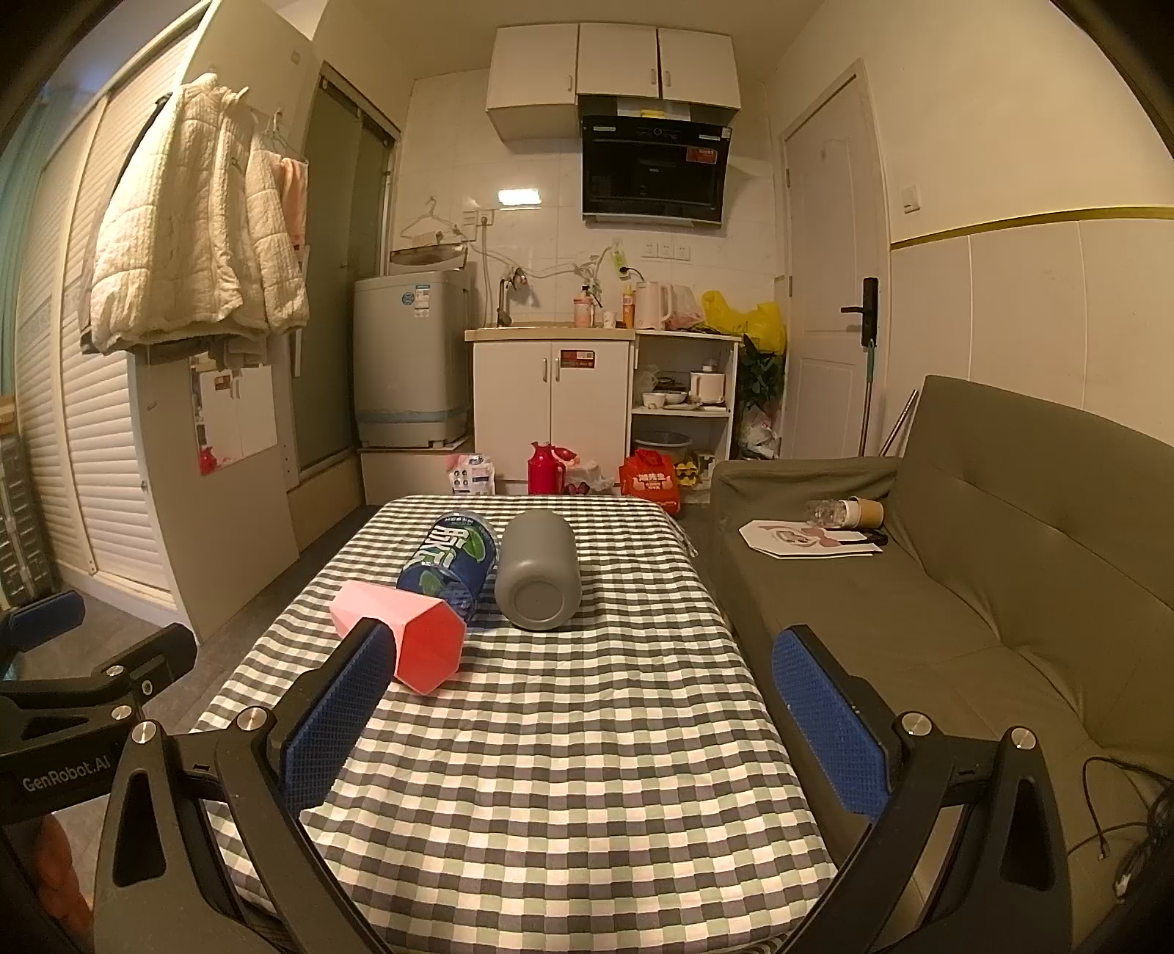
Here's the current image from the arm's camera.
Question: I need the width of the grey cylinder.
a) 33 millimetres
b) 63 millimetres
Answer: b) 63 millimetres

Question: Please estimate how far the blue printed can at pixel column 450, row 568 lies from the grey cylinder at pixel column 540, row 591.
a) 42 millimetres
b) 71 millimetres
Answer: b) 71 millimetres

